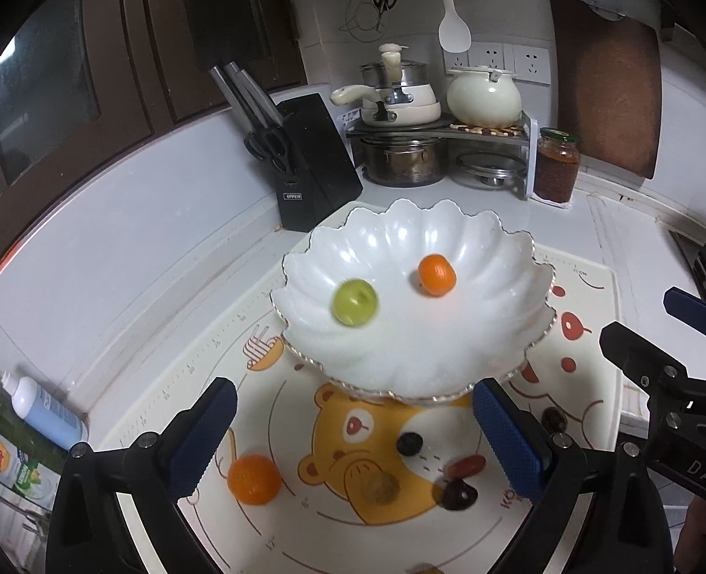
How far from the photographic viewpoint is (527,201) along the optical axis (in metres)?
0.482

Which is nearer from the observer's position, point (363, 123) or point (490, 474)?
point (490, 474)

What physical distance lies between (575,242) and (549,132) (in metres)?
0.225

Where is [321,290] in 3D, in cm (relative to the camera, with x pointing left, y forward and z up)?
(3.7, 33.7, -0.5)

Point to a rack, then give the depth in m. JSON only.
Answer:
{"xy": [451, 131], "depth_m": 0.476}

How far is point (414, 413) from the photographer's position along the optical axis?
231 millimetres

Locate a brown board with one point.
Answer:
(607,84)

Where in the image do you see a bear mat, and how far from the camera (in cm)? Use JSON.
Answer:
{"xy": [264, 354], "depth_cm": 31.1}

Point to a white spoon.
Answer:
[453,23]

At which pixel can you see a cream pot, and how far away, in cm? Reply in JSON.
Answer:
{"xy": [483, 96], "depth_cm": 41.2}

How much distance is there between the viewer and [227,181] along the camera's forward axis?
43.5 cm

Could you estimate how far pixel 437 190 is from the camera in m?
0.562

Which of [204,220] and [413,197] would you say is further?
[413,197]

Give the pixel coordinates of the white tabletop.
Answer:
[598, 228]

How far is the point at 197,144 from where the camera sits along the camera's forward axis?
36.4cm

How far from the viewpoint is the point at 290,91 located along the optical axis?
1.666ft

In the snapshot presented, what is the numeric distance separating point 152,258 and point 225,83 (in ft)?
0.926

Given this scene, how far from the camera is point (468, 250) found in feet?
1.143

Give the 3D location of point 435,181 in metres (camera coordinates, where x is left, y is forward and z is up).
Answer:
(-0.180, 0.583, 0.234)

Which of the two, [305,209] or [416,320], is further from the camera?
[305,209]

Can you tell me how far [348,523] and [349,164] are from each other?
21.40 inches

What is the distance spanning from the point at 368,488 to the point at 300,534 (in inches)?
2.75

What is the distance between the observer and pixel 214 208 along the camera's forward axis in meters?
0.432
